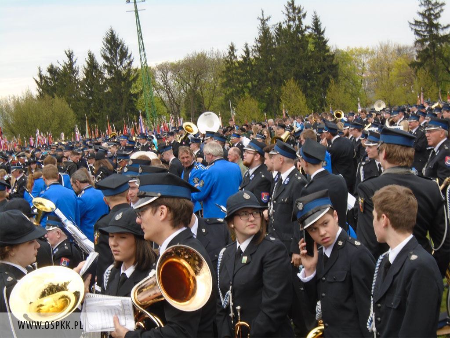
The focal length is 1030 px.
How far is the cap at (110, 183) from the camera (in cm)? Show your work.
Opposite edges: (100, 190), (129, 177)
True size ~ 22.0 cm
Size in the image = sqrt((129 - 100)**2 + (190 - 177)**2) = 32 px
Distance = focal length * true size / size in the image = 1030 * 22.0 / 32 = 708.1 cm
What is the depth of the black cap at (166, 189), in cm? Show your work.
Opposite edges: (137, 201), (198, 191)
True size ~ 25.4 cm
Size in the image = sqrt((198 - 137)**2 + (201 - 191)**2) = 62 px
Distance = focal length * true size / size in the image = 1030 * 25.4 / 62 = 422.0 cm
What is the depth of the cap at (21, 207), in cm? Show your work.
Opposite edges: (2, 205), (35, 214)
True size ~ 23.2 cm
Size in the image = sqrt((35 - 2)**2 + (214 - 205)**2) = 34 px
Distance = focal length * true size / size in the image = 1030 * 23.2 / 34 = 702.8 cm
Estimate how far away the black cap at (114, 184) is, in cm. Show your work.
Opposite edges: (99, 189), (129, 177)
True size ~ 22.6 cm
Size in the image = sqrt((129 - 99)**2 + (189 - 177)**2) = 32 px
Distance = focal length * true size / size in the image = 1030 * 22.6 / 32 = 727.4 cm
